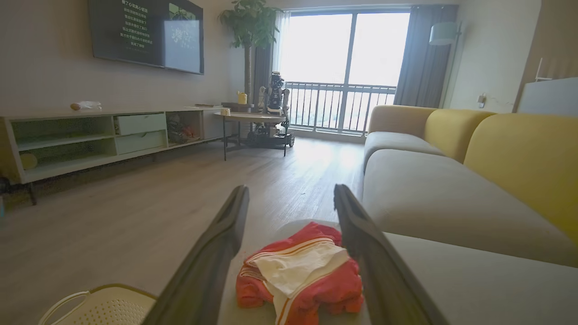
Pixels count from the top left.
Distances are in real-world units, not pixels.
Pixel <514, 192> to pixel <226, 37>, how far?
Around 353 cm.
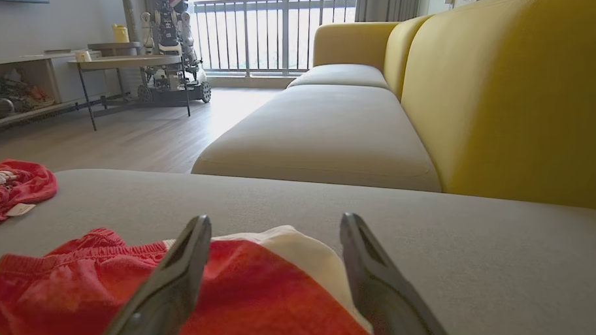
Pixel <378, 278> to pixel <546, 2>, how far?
Around 65 cm.
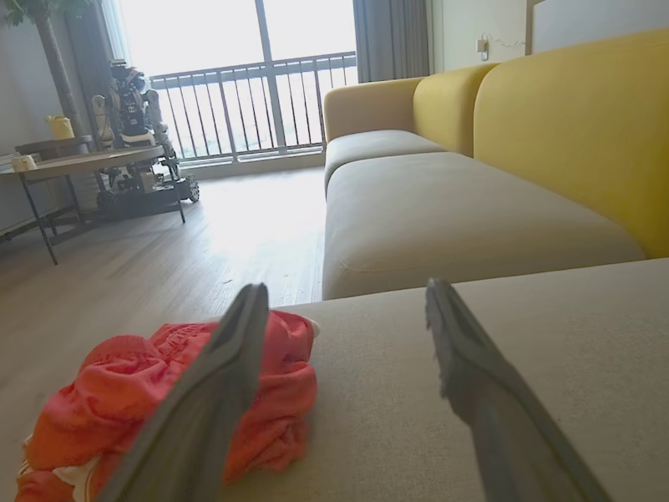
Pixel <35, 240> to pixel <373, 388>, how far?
Around 290 cm.
